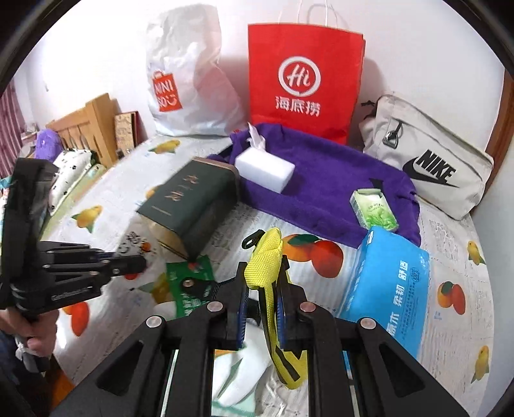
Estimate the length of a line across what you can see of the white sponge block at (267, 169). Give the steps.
Actual size ≈ 8.6 cm
Edge pixels: (237, 156), (289, 180)
Size in the image = √((289 - 237)² + (180 - 156)²) = 57 px
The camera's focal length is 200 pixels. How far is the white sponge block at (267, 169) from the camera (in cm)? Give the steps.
Depth = focal length × actual size / size in the image = 200 × 8.6 / 57 = 30.2 cm
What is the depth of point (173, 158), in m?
0.38
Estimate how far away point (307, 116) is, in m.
0.36
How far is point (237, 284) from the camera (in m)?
0.09
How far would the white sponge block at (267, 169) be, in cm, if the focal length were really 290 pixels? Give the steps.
Depth = focal length × actual size / size in the image = 290 × 8.6 / 57 = 43.8 cm
